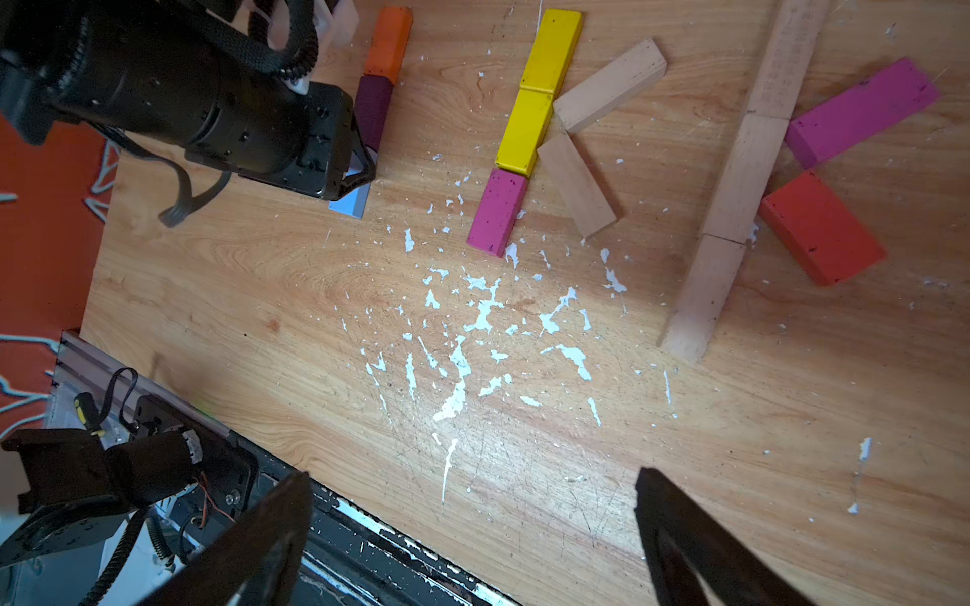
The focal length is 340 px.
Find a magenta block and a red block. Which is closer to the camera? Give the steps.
Magenta block: at (495, 212), depth ≈ 26.9 cm
Red block: at (821, 228), depth ≈ 20.0 cm
Compare the depths: 20.0 < 26.9
Closer: red block
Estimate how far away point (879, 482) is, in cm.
19.6
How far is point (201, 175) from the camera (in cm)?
41.1
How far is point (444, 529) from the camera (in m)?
0.280
